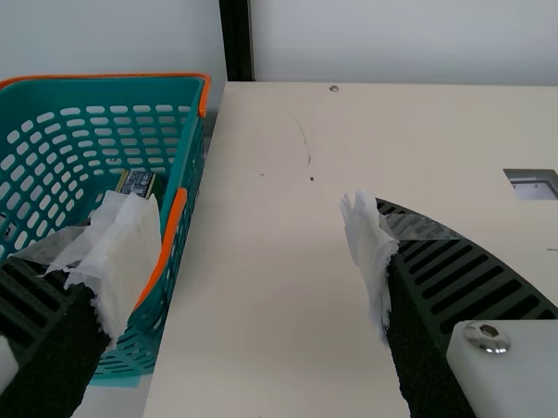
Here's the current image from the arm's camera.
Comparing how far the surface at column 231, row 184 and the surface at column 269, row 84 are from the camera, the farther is the surface at column 269, row 84.
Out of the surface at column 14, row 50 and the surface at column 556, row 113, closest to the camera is the surface at column 556, row 113.
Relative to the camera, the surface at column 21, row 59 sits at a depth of 608 mm.
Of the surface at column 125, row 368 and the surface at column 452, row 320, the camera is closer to the surface at column 452, row 320.
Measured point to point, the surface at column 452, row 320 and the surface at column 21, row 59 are 766 mm apart.
